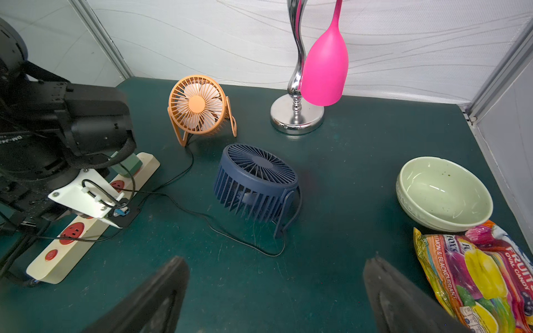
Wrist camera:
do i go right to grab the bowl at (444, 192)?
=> yes
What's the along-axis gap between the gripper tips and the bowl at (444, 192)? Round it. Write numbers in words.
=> twenty-one centimetres
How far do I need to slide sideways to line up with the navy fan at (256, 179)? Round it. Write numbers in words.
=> left two centimetres
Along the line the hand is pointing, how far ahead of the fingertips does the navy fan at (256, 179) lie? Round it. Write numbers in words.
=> fifteen centimetres
